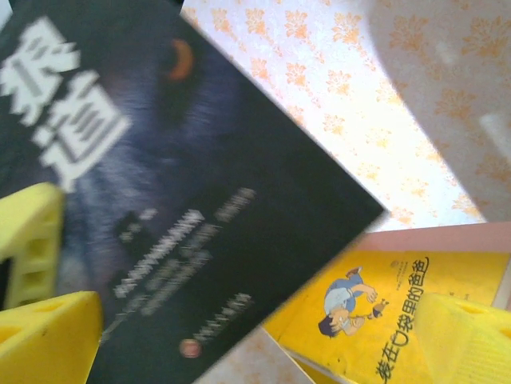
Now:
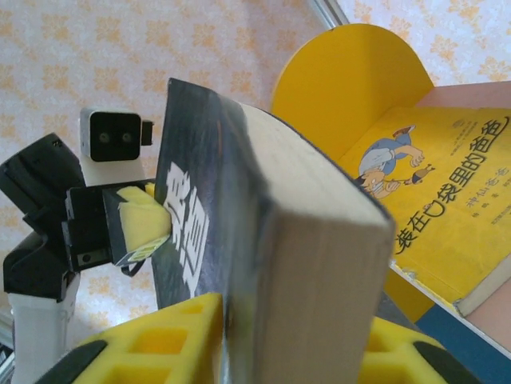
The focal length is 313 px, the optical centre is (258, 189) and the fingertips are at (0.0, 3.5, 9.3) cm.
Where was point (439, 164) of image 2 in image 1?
[391, 298]
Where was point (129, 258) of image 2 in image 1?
out of view
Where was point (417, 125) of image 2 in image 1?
[363, 266]
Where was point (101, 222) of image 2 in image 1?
out of view
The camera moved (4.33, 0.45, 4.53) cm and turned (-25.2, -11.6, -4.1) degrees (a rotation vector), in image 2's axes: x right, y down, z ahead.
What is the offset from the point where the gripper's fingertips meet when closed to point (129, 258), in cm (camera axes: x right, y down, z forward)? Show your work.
Match in image 1: out of view, so can't triangulate
Depth by eye ≈ 21.1 cm
Right of the camera = (x - centre x) × depth / focal length = (129 - 258) × 21.1 / 313 = -8.7 cm
Down from the camera = (y - centre y) × depth / focal length = (258 - 189) × 21.1 / 313 = 4.7 cm
Offset = (right, down, depth) - fingertips = (-8.7, 4.7, 21.1) - (0.0, 3.5, 9.3) = (-8.7, 1.2, 11.8) cm
Is that point where the fingertips would close? no
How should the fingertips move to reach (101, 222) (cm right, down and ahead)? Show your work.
Match in image 1: out of view, so can't triangulate
Depth by eye ≈ 23.7 cm
Right of the camera = (x - centre x) × depth / focal length = (101 - 258) × 23.7 / 313 = -11.9 cm
Down from the camera = (y - centre y) × depth / focal length = (222 - 189) × 23.7 / 313 = 2.5 cm
Offset = (right, down, depth) - fingertips = (-11.9, 2.5, 23.7) - (0.0, 3.5, 9.3) = (-11.9, -1.0, 14.4) cm
Is that point where the fingertips would close? no
